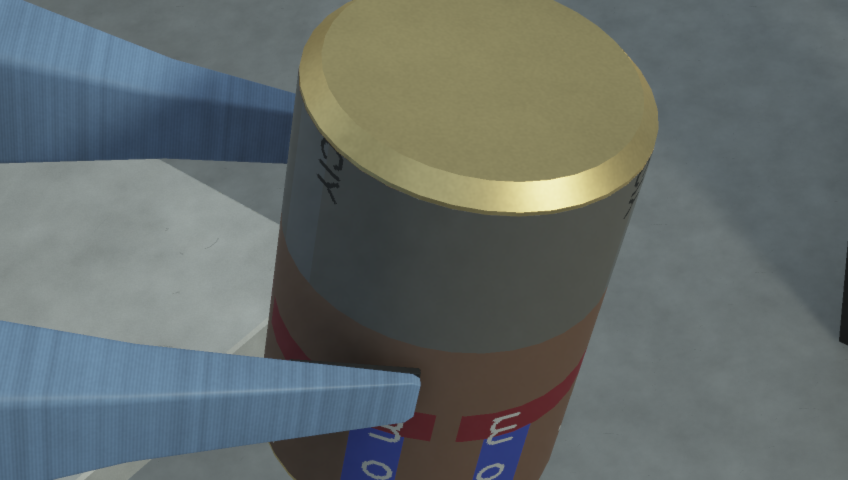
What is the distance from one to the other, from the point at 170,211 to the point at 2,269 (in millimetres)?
105

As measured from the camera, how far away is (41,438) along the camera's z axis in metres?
0.29

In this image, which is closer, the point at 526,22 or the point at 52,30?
the point at 526,22

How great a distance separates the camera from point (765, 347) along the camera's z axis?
189.1 centimetres

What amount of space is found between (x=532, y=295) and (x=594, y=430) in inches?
61.24

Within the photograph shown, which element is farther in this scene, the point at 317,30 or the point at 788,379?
the point at 788,379

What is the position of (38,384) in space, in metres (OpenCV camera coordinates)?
(-0.072, 0.027, 0.284)

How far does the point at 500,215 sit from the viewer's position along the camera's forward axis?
283 mm

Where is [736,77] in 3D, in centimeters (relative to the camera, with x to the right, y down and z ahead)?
(47.2, -24.5, 229.0)

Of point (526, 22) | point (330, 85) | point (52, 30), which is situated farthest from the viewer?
point (52, 30)

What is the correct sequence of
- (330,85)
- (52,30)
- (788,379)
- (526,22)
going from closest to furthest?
(330,85) < (526,22) < (52,30) < (788,379)

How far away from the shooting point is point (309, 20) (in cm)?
254.4

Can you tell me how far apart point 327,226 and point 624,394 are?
159.7 centimetres

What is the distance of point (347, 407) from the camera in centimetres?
30.8

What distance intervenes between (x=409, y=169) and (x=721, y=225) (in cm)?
182.4

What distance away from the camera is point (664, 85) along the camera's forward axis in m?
2.30

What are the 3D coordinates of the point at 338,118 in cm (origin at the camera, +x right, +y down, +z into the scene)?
(-1.6, -2.3, 29.0)

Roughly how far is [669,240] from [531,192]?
5.892 feet

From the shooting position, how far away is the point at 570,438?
1.82 metres

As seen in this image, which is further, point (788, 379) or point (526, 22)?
point (788, 379)

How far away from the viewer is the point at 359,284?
11.95 inches

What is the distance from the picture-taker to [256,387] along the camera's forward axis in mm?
298
